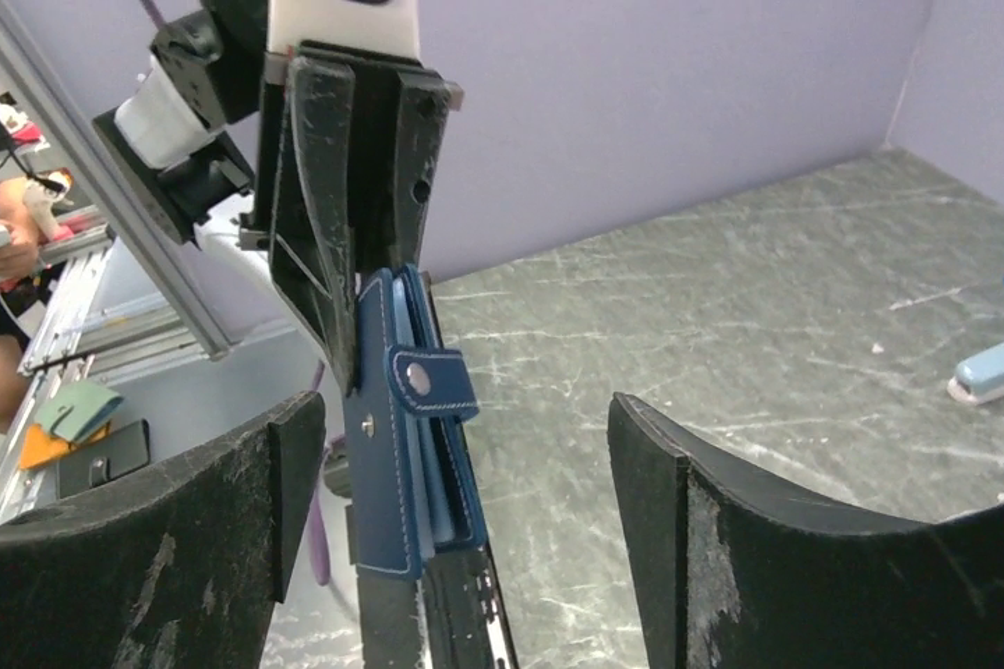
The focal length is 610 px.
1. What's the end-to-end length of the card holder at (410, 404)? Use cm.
10.3 centimeters
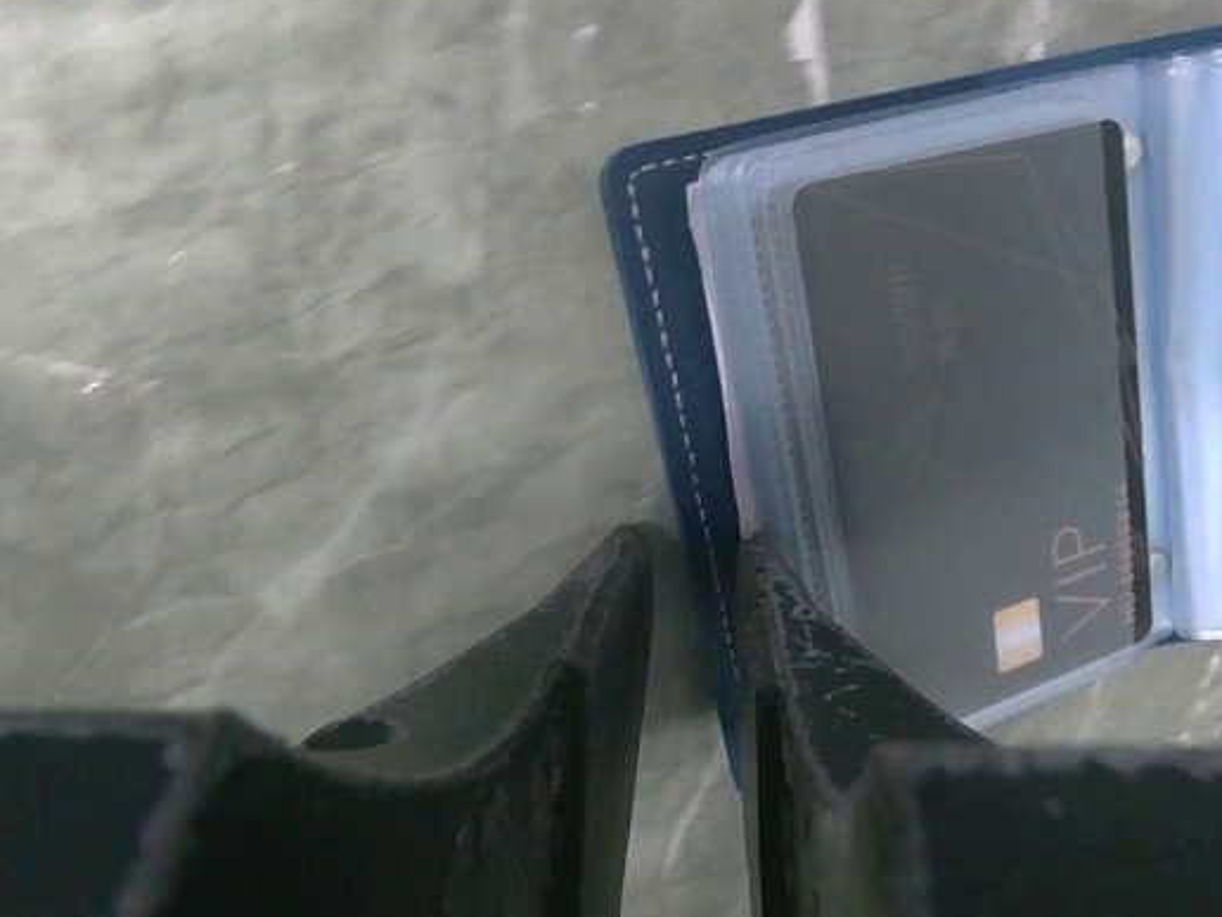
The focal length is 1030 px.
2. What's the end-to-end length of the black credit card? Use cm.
8.5 centimeters
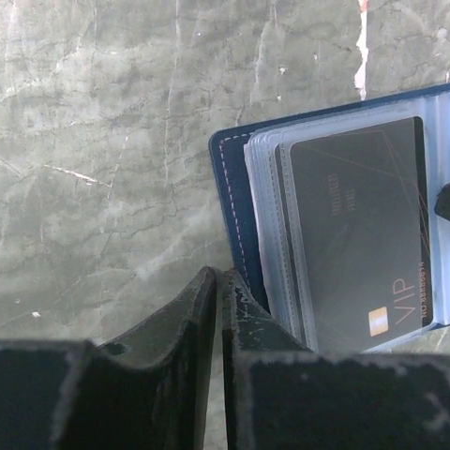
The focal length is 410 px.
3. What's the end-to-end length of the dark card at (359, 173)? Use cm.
8.6 centimeters
